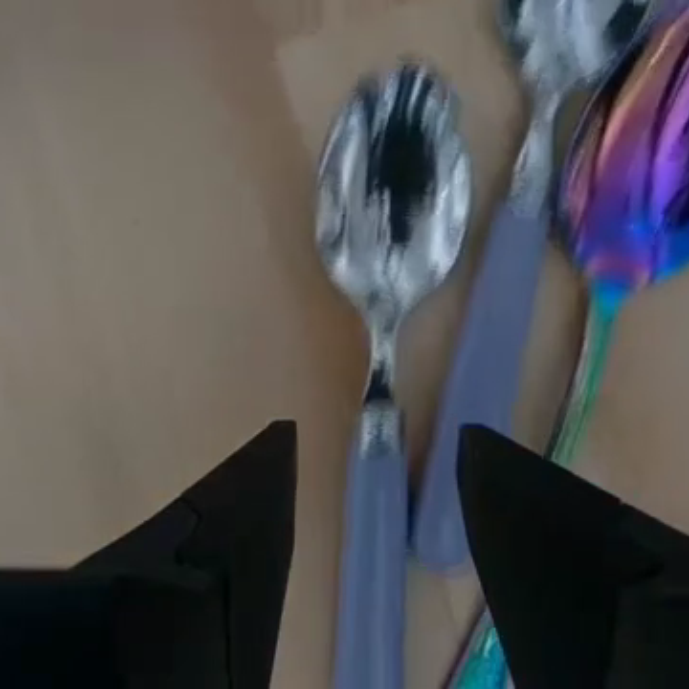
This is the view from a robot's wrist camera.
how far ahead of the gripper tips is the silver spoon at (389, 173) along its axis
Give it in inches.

About 1.6 in.

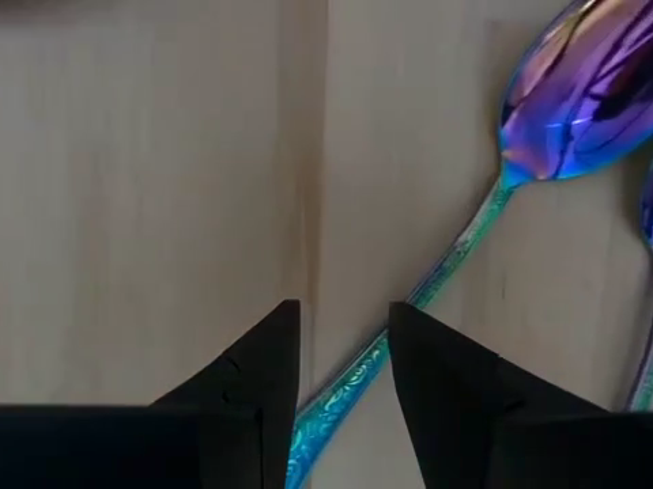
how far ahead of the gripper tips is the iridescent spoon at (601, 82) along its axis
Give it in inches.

About 0.7 in.

